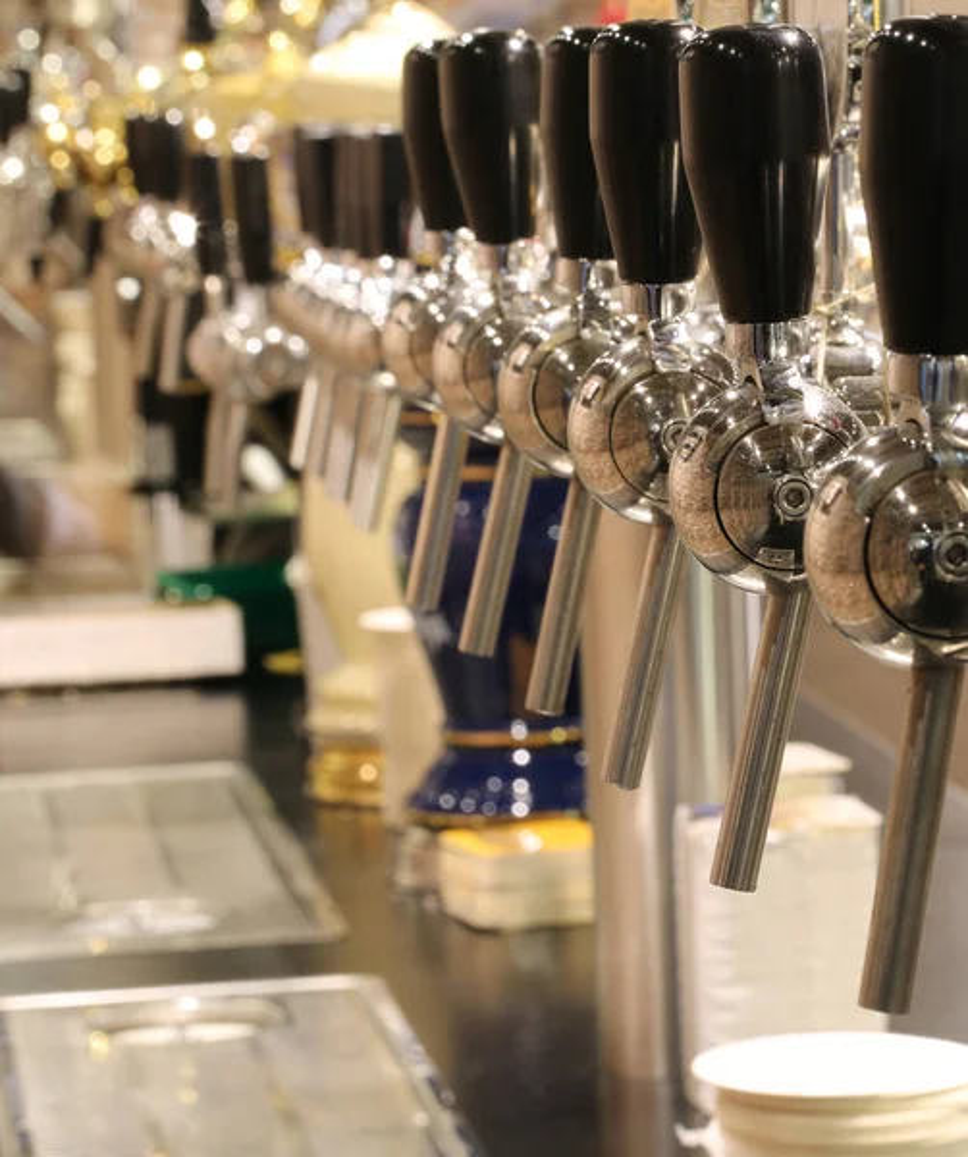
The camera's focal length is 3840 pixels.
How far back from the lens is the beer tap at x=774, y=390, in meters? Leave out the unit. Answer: 1.22
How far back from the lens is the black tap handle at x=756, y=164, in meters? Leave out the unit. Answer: 1.20
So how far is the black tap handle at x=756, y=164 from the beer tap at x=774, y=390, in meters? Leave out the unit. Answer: 0.07
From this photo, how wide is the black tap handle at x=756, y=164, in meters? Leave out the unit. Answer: 0.04
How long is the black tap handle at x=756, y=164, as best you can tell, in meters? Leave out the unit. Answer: 0.09
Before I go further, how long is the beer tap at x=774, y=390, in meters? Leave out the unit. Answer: 0.27
